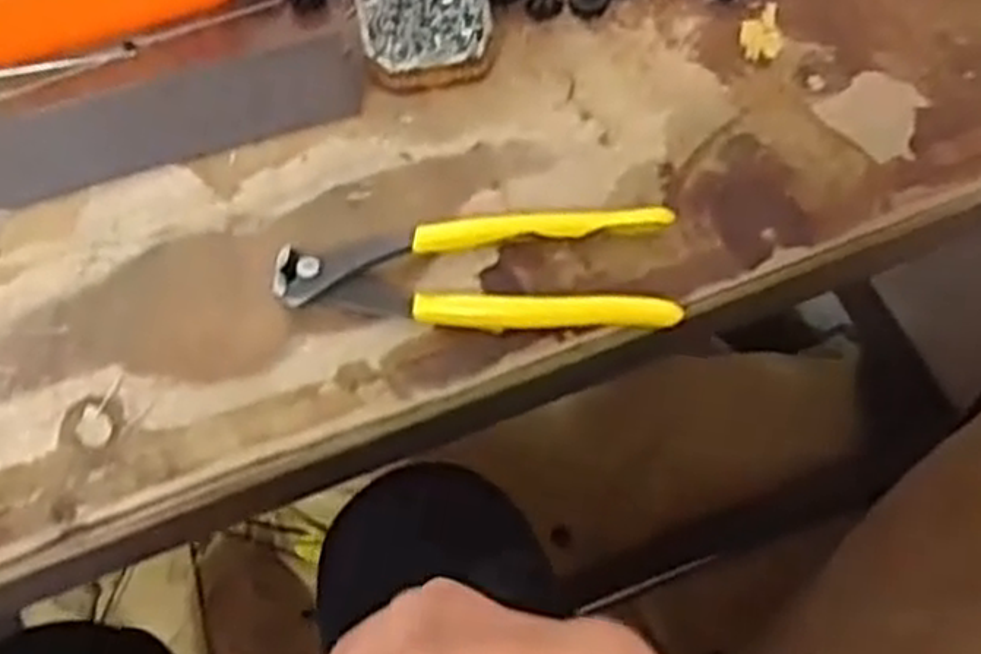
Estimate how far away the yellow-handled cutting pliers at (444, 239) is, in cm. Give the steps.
Edges: (287, 308), (664, 298)
Physical size across the view ~ 16.0 cm
Apparent size = sqrt((664 - 287)**2 + (308 - 298)**2) = 377 px
Focal length ~ 1070 px
Distance = focal length * physical size / apparent size = 1070 * 16.0 / 377 = 45.4 cm
